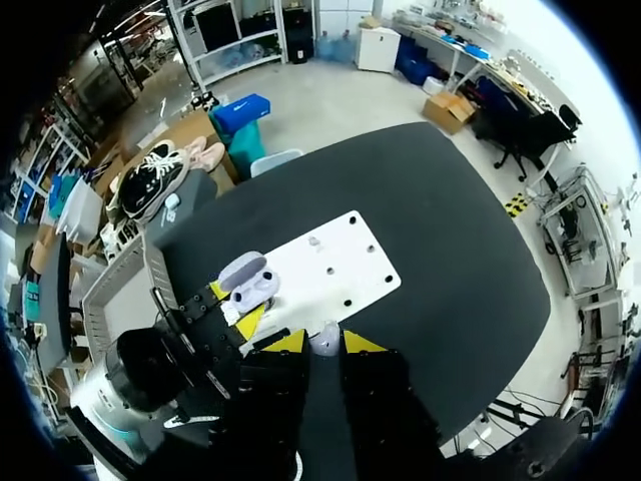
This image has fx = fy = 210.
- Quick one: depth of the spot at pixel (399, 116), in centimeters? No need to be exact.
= 156
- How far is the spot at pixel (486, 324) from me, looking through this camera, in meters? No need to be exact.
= 0.32
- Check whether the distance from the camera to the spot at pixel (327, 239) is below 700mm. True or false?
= true
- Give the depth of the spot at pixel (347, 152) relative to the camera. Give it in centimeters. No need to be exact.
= 44
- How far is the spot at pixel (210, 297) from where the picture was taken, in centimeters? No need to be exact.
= 17
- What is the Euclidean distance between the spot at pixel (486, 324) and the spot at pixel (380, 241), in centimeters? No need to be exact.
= 29
